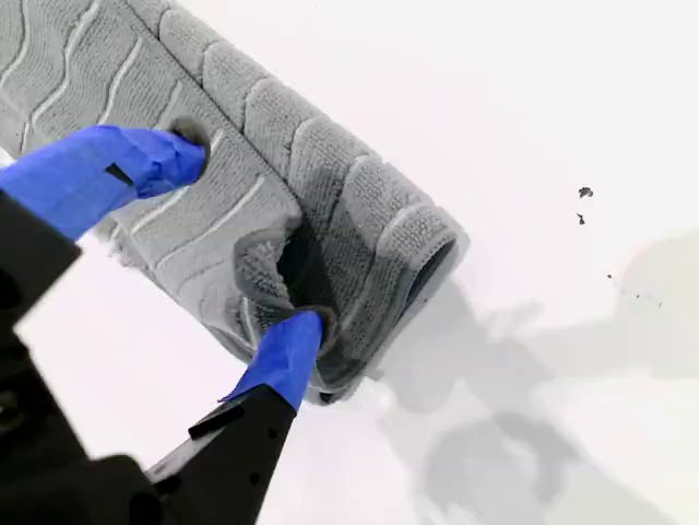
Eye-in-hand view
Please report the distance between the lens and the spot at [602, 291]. 17cm
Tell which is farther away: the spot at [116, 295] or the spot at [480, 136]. the spot at [116, 295]
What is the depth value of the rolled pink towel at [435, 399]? I can't find the rolled pink towel in this picture.
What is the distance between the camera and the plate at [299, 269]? I don't see any plate in this image.
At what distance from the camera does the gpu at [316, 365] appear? The camera can't see the gpu from here.
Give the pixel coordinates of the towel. [273, 186]
